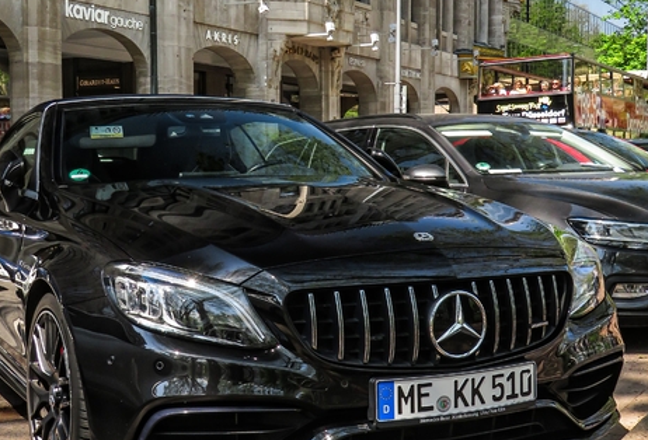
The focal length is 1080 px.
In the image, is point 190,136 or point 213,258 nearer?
point 213,258

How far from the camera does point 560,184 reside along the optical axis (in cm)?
736

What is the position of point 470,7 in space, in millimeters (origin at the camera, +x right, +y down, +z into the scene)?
(6271, -9100, 46755)

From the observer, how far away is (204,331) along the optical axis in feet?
10.7

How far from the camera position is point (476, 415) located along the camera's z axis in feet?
11.5

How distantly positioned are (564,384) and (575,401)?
0.47 ft

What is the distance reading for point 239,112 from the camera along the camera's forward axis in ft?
17.0

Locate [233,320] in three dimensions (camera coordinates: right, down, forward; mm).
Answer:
(-275, 305, 3279)

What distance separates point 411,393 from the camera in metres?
3.37

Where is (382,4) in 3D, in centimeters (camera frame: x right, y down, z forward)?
(204, -757, 3827)

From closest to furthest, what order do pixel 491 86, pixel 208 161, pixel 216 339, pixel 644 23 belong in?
1. pixel 216 339
2. pixel 208 161
3. pixel 491 86
4. pixel 644 23

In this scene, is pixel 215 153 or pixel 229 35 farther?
pixel 229 35

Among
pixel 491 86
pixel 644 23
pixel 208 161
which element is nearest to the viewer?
pixel 208 161

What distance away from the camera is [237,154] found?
4.82 meters

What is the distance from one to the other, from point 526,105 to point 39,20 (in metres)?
11.6

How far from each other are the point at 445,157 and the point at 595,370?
406 cm

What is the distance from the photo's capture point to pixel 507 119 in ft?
28.5

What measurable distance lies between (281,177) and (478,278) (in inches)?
54.5

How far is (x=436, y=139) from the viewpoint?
8061 mm

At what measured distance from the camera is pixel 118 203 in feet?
13.3

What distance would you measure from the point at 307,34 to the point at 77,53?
6432 mm

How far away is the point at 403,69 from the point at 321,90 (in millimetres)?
7014
